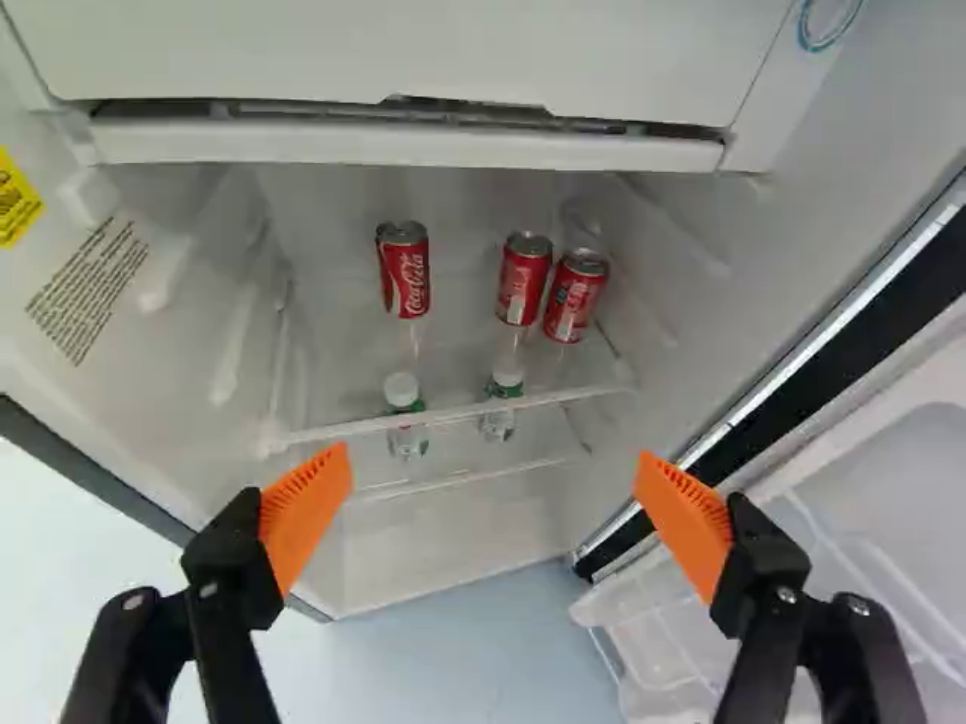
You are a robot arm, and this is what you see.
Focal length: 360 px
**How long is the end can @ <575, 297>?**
112 mm.

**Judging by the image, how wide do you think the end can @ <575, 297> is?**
55 mm.

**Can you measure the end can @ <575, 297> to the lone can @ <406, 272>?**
191 mm.

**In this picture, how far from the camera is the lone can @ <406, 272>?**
402 mm.

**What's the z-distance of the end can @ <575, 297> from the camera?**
406 mm.

